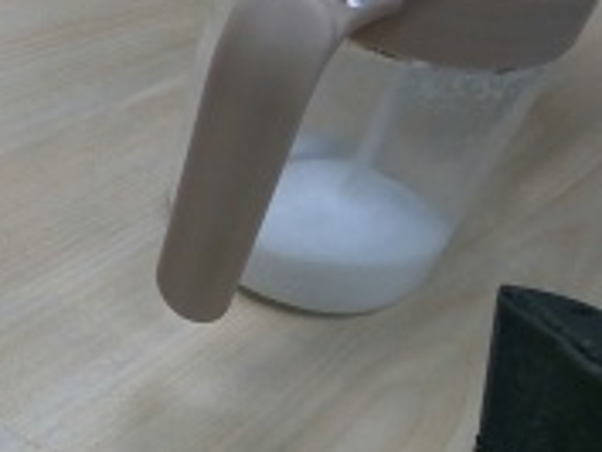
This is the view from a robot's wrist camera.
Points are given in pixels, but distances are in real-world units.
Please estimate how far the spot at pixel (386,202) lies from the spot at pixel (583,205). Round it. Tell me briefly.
Close to 12 cm.
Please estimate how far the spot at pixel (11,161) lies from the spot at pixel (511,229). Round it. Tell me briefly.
Close to 16 cm.
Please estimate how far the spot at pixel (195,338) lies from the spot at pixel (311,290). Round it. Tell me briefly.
Close to 3 cm.
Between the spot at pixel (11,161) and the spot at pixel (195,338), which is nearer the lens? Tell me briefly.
The spot at pixel (195,338) is closer.
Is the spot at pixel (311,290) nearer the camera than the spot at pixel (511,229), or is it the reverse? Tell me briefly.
The spot at pixel (311,290) is nearer.
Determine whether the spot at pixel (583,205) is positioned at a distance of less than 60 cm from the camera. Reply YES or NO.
YES
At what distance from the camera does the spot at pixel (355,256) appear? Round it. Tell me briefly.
Estimated at 18 cm.
